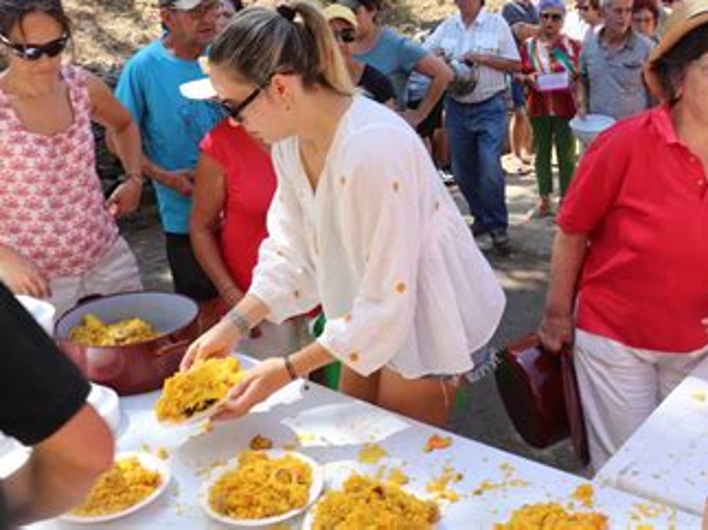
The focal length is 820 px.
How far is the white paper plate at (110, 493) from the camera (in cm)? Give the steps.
Endpoints: (60, 517), (167, 466)
Real span ≈ 23.4 cm
Span in pixels = √((167 − 60)² + (517 − 466)²) = 119 px
Distance = focal length × real span / span in pixels = 820 × 23.4 / 119 = 161.2 cm
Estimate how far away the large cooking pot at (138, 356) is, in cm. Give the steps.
Endpoints: (55, 329), (201, 329)
Real span ≈ 35.6 cm
Span in pixels = 201 − 55 = 146 px
Distance = focal length × real span / span in pixels = 820 × 35.6 / 146 = 199.9 cm
